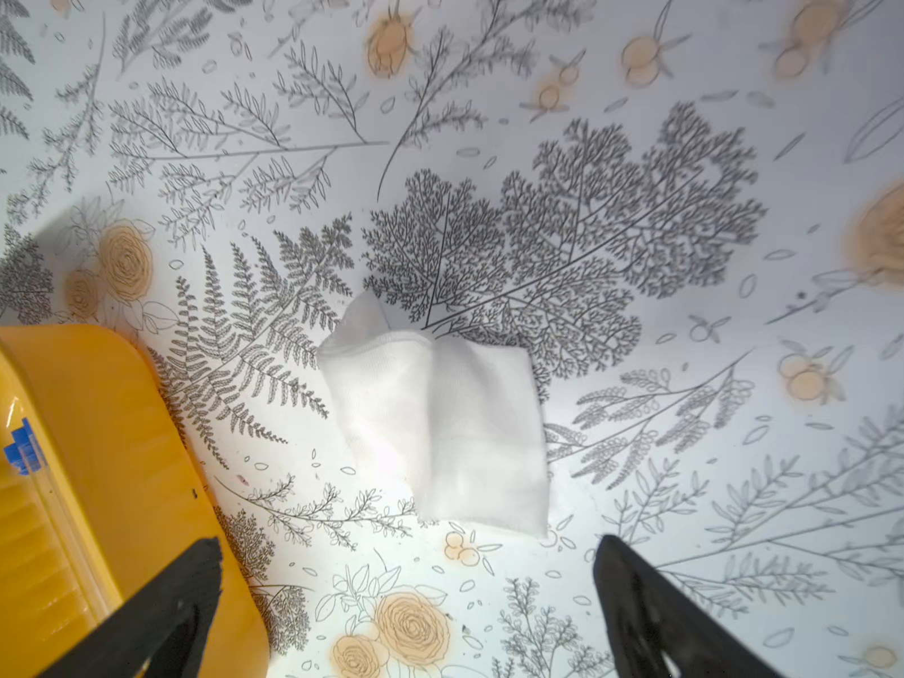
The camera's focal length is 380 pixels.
[INFO] the folded white cloth @ (435,428) side-to-side offset relative to the gripper (mm; count left as positive): -14
[INFO] tool tip to the tray @ (101,411) (mm): 158
[INFO] remaining TCP advance to the folded white cloth @ (435,428) (mm): 73
